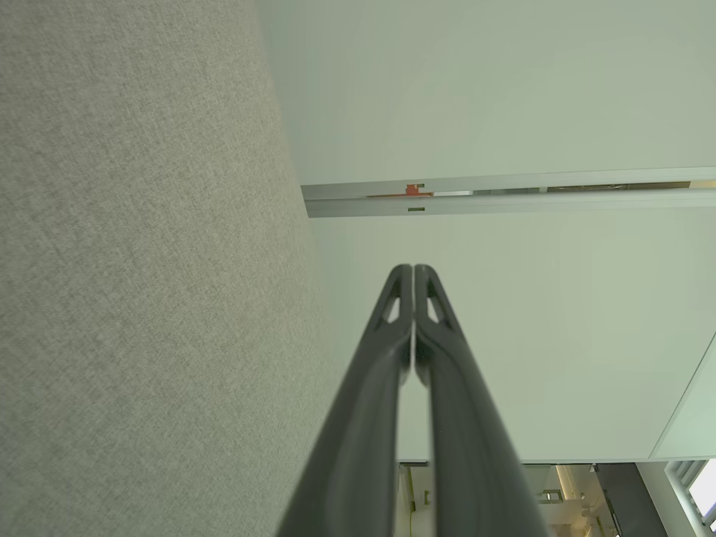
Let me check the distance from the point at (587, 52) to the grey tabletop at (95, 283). ~28.0 in
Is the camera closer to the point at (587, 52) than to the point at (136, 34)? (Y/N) N
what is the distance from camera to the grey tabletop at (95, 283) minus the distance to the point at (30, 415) ~1.0 in
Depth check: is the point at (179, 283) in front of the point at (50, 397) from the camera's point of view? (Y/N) N
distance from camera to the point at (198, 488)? ~9.2 in
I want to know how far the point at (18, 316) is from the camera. ~5.6 in
